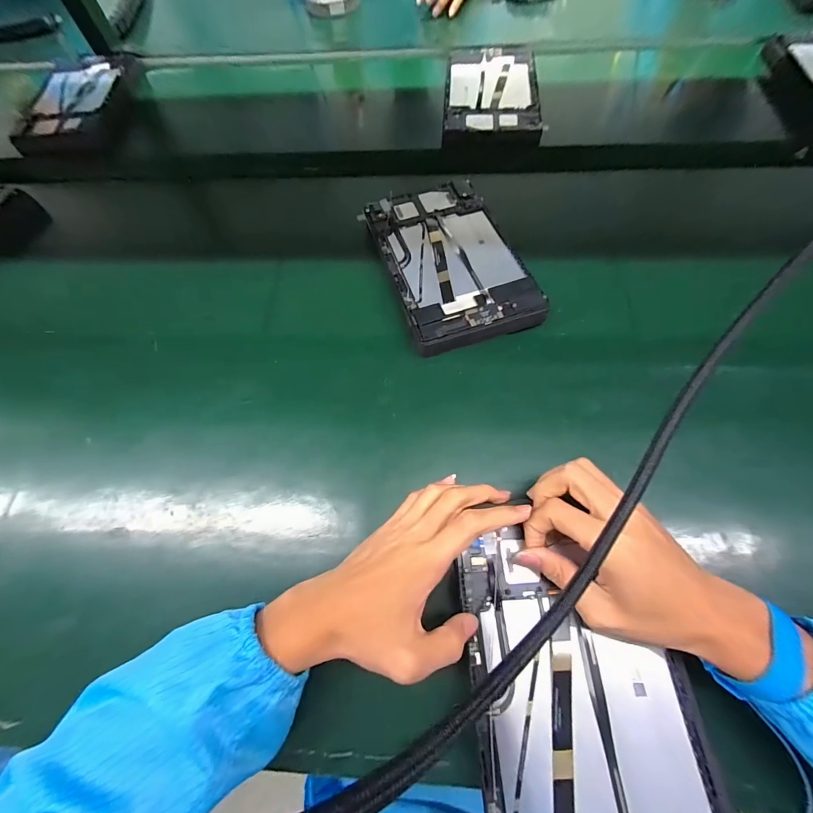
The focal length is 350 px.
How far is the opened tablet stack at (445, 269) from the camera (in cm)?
44.2
